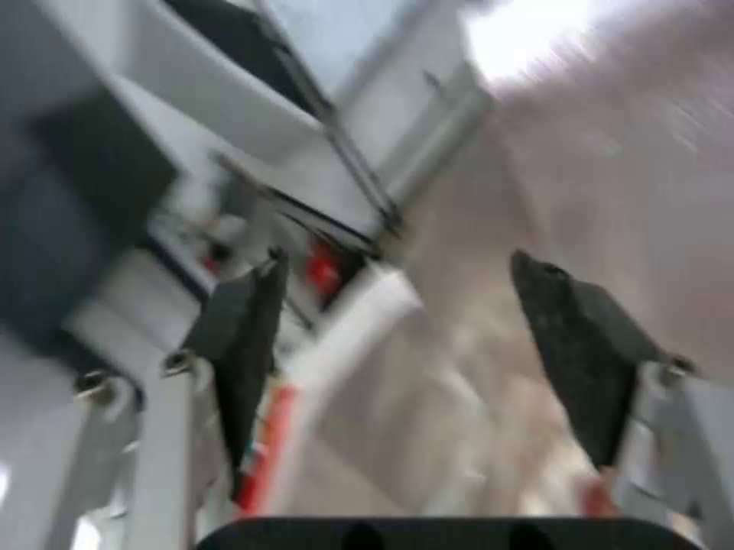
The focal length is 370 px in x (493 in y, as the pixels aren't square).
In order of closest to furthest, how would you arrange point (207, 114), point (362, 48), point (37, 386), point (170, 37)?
point (37, 386) → point (170, 37) → point (207, 114) → point (362, 48)

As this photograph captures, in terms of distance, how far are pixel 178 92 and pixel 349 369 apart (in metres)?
1.518

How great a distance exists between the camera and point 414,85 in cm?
290.9

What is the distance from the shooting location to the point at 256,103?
143.3 cm

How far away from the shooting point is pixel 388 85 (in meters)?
2.861

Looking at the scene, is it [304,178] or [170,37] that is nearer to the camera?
[170,37]

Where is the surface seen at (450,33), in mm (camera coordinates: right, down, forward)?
(648, -1402, 2873)

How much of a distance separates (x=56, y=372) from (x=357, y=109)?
2438mm

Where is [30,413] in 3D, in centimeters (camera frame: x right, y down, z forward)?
(-59.9, 18.6, 66.0)

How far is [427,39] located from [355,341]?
2.962 metres

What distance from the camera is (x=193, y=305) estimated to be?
4.099 feet

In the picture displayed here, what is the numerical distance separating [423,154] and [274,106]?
1818mm

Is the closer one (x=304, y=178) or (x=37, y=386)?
(x=37, y=386)

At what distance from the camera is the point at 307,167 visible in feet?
9.337

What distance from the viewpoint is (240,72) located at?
1321 millimetres

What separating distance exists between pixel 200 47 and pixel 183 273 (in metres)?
0.563

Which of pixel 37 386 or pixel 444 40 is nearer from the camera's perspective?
pixel 37 386

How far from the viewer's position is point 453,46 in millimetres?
2909

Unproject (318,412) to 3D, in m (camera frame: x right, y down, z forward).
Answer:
(-0.032, 0.068, 0.245)

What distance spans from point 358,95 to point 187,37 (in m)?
1.764

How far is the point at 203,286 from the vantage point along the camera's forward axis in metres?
1.303

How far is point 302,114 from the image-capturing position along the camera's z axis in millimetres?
1503

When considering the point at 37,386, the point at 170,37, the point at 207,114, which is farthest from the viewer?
the point at 207,114
